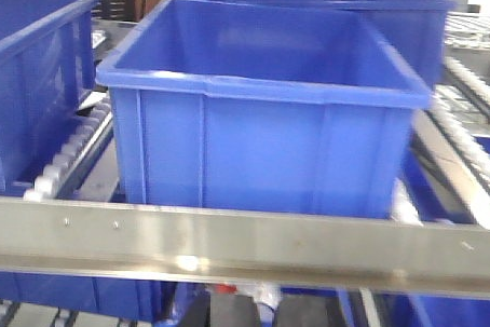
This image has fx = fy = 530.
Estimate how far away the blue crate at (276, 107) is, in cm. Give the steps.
Actual size ≈ 31.7 cm
Edges: (113, 98), (410, 116)
Size in the image = sqrt((410 - 113)^2 + (116 - 98)^2) = 298 px
Distance = focal length * actual size / size in the image = 530 * 31.7 / 298 = 56.4 cm
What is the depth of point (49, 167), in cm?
71.8
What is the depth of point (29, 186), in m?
0.697
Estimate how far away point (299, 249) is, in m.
0.629
